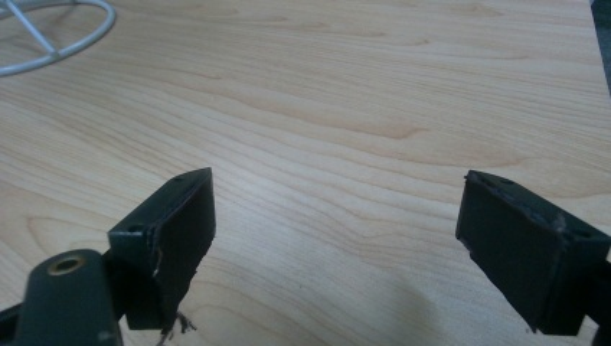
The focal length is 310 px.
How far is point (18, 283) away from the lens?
0.388 ft

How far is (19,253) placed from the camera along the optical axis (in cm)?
13.5

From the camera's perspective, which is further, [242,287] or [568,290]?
[242,287]

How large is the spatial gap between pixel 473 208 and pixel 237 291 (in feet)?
0.285

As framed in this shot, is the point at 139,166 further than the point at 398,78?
No

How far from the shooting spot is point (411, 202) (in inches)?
5.53

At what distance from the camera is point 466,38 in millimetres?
230

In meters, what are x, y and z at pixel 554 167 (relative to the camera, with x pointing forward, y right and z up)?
(0.149, 0.119, 0.002)

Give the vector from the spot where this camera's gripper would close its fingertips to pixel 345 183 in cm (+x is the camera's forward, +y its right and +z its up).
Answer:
(3.7, 1.0, 0.1)

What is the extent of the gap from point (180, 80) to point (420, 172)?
0.167 meters

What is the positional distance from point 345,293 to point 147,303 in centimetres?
7.2

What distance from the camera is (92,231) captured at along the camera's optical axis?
139mm

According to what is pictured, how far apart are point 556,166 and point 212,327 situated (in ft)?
0.555

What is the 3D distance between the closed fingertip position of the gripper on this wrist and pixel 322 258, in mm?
31

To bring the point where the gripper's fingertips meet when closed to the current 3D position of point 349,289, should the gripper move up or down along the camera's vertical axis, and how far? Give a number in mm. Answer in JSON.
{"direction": "down", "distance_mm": 37}

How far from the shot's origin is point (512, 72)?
199 mm

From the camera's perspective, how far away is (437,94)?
0.189 meters

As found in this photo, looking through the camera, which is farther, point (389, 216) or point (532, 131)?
point (532, 131)

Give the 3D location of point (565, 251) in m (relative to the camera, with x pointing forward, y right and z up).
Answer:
(0.060, 0.051, -0.015)

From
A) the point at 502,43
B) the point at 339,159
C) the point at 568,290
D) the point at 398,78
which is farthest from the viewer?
the point at 502,43

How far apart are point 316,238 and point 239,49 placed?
0.555 ft

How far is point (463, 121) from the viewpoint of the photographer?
0.566 feet

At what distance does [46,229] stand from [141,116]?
0.080m

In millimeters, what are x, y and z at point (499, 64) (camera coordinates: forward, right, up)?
(206, 129, 72)

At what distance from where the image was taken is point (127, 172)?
16.2 centimetres

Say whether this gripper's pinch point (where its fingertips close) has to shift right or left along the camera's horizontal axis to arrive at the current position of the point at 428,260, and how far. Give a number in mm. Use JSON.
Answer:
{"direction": "right", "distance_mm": 40}

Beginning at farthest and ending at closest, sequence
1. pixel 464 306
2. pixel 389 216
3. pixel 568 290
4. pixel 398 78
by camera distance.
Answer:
pixel 398 78 → pixel 389 216 → pixel 464 306 → pixel 568 290
